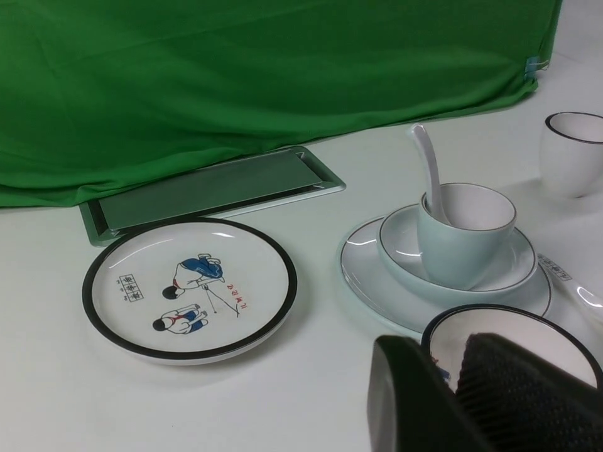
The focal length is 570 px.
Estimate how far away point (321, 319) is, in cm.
48.9
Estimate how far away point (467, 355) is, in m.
0.11
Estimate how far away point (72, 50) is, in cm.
58.7
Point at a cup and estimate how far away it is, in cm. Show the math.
Location: (458, 247)
Endpoints: (452, 288), (473, 184)
Apparent size = sqrt((473 - 452)**2 + (288 - 184)**2) = 106 px
Actual size ~ 9.1 cm
Depth = focal length * actual size / apparent size = 570 * 9.1 / 106 = 48.9 cm
